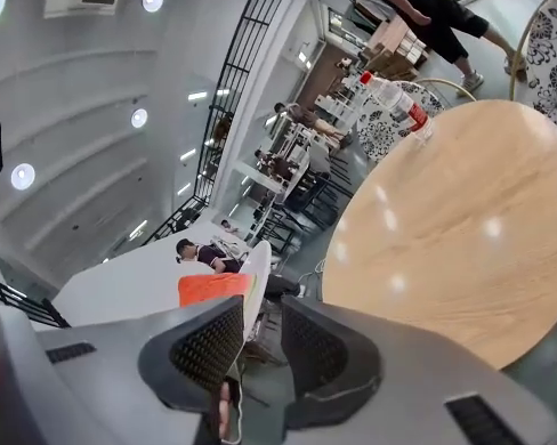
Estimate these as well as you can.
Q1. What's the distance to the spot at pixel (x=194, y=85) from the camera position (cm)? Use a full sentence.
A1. The spot at pixel (x=194, y=85) is at a depth of 370.8 cm.

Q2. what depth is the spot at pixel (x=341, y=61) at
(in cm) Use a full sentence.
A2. In camera coordinates, the spot at pixel (x=341, y=61) has a depth of 415.5 cm.

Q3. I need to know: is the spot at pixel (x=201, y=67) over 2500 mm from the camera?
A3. yes

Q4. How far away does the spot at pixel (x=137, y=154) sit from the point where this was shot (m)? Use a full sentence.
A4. The distance from the camera to the spot at pixel (x=137, y=154) is 4.107 m.

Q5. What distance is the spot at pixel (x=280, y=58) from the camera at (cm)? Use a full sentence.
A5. In this image, the depth of the spot at pixel (x=280, y=58) is roughly 297.7 cm.

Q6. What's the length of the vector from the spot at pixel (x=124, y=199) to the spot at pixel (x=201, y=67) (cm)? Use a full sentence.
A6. The direct distance between the spot at pixel (x=124, y=199) and the spot at pixel (x=201, y=67) works out to 482.3 cm.

